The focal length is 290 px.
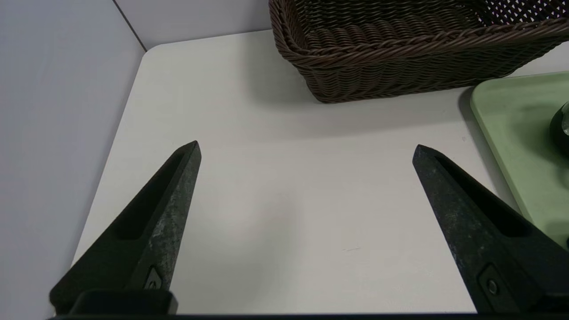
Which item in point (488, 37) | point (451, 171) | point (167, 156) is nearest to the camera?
point (451, 171)

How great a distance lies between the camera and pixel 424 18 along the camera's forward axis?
0.393m

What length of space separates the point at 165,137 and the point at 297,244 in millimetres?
212

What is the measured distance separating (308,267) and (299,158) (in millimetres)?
114

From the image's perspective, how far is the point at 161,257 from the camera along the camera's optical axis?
7.9cm

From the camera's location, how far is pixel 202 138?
346 millimetres

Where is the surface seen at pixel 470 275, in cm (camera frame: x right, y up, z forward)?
(5.6, -3.5, 8.3)

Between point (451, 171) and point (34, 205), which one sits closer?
point (451, 171)

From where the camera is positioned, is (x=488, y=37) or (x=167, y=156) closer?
(x=488, y=37)

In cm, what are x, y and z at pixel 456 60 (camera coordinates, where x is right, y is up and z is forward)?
(16.9, 9.4, 27.4)

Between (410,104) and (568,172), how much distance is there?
0.509 feet

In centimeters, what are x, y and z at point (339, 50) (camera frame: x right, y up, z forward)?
(5.0, 9.3, 24.7)

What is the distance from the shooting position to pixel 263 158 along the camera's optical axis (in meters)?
0.320

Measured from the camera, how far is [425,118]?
1.044ft

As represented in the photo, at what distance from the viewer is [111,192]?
0.324 metres

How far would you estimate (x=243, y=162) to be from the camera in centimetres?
32.1

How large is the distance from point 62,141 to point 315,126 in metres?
0.271

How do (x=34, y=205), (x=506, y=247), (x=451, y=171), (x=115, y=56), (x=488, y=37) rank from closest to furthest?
(x=506, y=247), (x=451, y=171), (x=488, y=37), (x=34, y=205), (x=115, y=56)

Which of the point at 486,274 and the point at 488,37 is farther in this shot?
the point at 488,37

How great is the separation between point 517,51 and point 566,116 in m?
0.073

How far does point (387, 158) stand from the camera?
11.79 inches

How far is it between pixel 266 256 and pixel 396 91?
234 mm

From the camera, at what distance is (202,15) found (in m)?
0.423
